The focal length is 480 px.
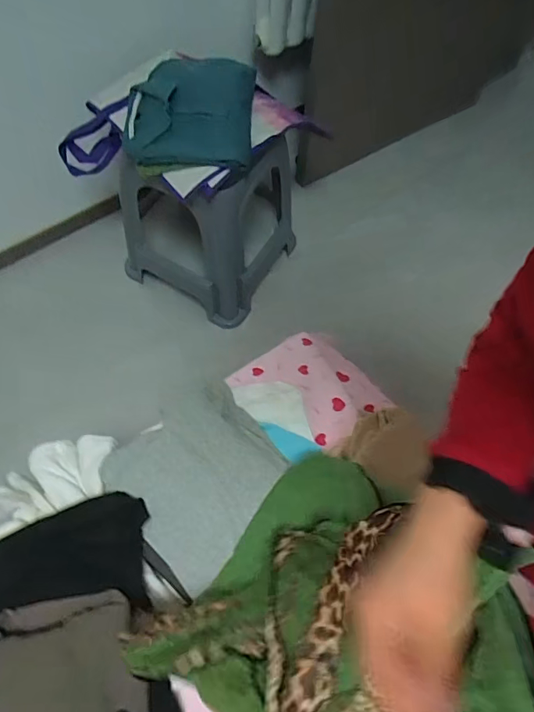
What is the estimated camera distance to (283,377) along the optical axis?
752 millimetres

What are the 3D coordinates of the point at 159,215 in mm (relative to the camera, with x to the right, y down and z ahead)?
(-282, -370, 1258)

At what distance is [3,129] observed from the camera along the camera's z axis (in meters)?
1.102

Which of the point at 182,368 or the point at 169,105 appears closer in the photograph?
the point at 169,105

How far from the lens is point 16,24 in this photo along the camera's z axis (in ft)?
2.903

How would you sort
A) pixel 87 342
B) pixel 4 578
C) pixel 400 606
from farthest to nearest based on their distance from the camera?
pixel 87 342, pixel 4 578, pixel 400 606

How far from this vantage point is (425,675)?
302 millimetres

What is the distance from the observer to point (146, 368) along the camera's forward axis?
1.417 m

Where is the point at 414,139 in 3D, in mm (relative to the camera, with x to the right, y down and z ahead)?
(496, -727, 1610)

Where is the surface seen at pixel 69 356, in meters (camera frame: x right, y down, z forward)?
(-0.559, 0.001, 1.355)

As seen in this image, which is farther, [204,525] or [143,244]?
[143,244]

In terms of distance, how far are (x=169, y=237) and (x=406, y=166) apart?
857 mm

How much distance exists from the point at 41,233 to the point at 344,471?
1.169 meters

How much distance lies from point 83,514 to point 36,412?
2.766 feet

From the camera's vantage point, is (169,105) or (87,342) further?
(87,342)

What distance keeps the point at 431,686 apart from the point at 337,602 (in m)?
0.105

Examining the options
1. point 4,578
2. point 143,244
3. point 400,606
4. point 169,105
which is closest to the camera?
point 400,606

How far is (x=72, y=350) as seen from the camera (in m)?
1.355

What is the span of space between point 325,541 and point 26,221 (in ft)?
4.223

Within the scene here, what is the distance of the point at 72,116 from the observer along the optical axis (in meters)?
1.071

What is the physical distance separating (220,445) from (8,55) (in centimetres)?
89.1

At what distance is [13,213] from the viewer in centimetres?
131.5

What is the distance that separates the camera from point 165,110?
36.87 inches
